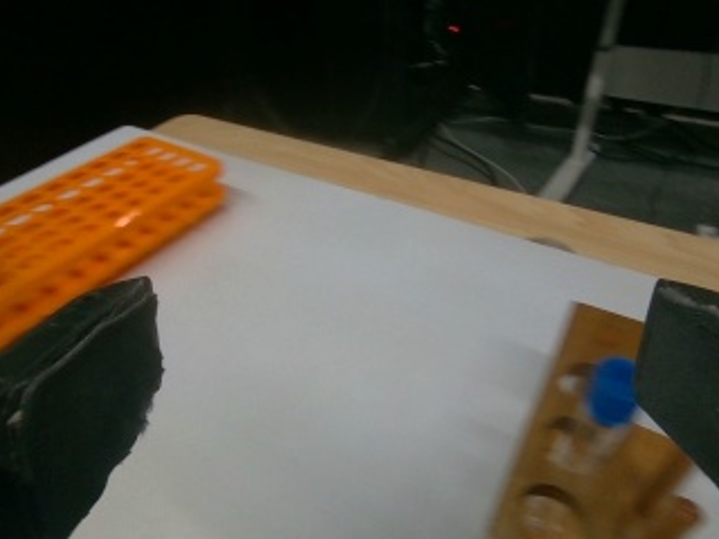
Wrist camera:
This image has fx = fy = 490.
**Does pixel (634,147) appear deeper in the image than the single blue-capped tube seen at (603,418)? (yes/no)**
yes

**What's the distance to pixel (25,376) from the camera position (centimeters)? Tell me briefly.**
The camera is separated from pixel (25,376) by 6cm.

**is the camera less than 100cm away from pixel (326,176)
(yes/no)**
yes

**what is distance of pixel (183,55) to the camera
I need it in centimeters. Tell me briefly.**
In this image, the depth of pixel (183,55) is roughly 145cm.

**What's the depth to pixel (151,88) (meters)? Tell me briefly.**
In this image, the depth of pixel (151,88) is roughly 1.36m.

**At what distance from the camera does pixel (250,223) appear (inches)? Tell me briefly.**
From the lens, pixel (250,223) is about 18in away.

